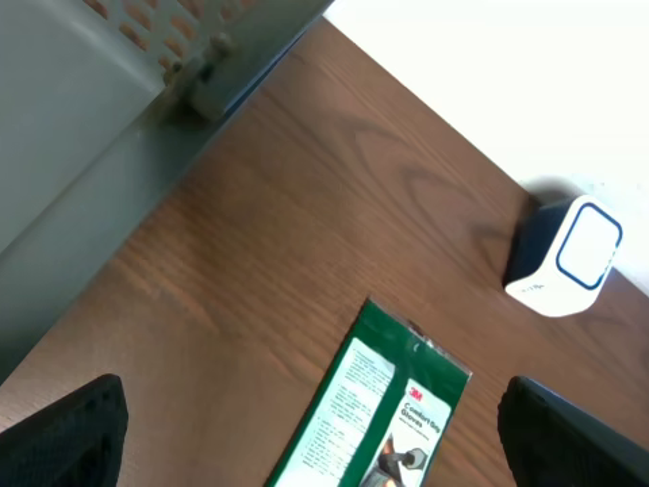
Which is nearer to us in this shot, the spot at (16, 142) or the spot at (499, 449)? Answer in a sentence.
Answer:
Measured from the camera, the closer of the spot at (16, 142) and the spot at (499, 449) is the spot at (16, 142).
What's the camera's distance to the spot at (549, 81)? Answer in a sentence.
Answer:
In this image, the depth of the spot at (549, 81) is roughly 44.3 cm.
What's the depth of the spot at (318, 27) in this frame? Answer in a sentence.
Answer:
The spot at (318, 27) sits 48.0 cm from the camera.
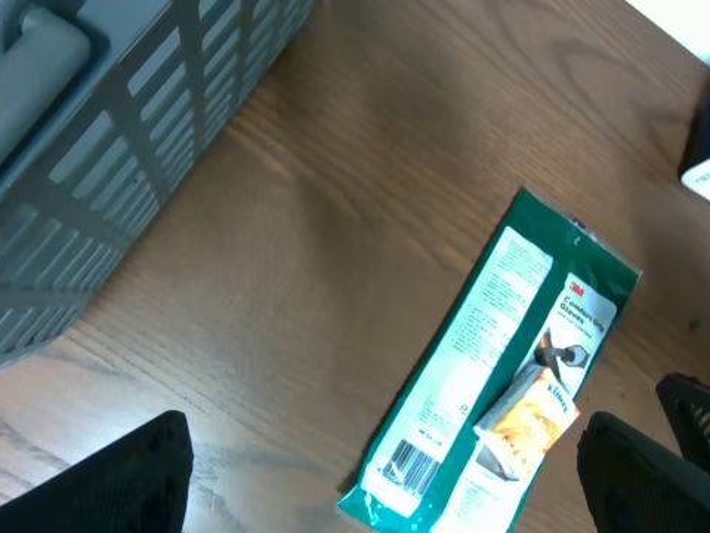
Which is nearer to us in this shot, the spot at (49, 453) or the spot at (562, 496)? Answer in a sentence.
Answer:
Measured from the camera, the closer of the spot at (49, 453) and the spot at (562, 496) is the spot at (49, 453).
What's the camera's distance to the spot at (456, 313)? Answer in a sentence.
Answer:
In this image, the depth of the spot at (456, 313) is roughly 38.5 cm.
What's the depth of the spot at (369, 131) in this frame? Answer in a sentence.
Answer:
The spot at (369, 131) sits 39.6 cm from the camera.
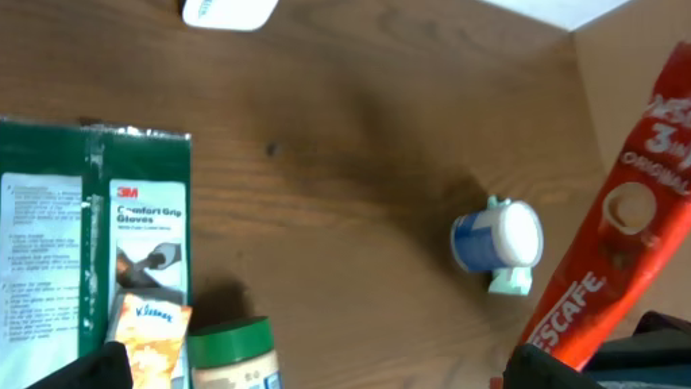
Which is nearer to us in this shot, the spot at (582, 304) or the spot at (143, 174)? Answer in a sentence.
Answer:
Measured from the camera, the closer of the spot at (582, 304) and the spot at (143, 174) is the spot at (582, 304).
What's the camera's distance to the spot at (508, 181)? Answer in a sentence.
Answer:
In this image, the depth of the spot at (508, 181) is roughly 68.6 cm.
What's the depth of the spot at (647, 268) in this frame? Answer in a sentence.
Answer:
The spot at (647, 268) sits 14.1 cm from the camera.
